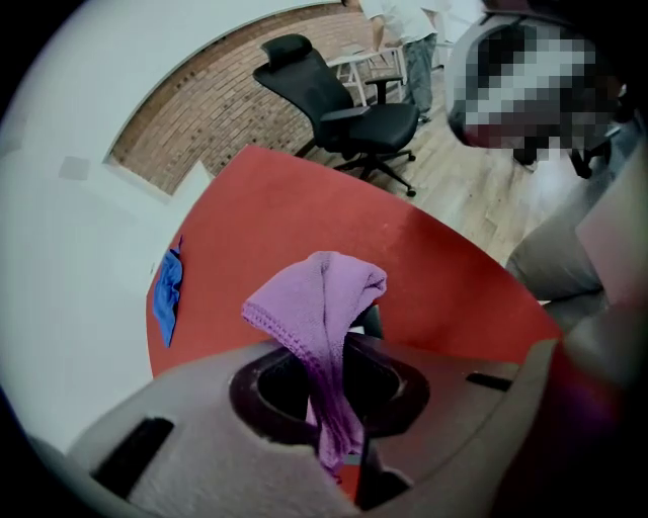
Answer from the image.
Query: Work out how far the spot at column 413, row 260 is from the camera's viewpoint. (Unit: centimetres) No need to be exact. Just the number.
Result: 13
Query: Distance of the purple cloth at column 322, row 298 from the lens (centimetres)? No need to be exact. Just the number.
Result: 10
Query: What depth does the camera see the spot at column 260, row 303 at (centimetres)? No need to be exact. Just the number.
Result: 8
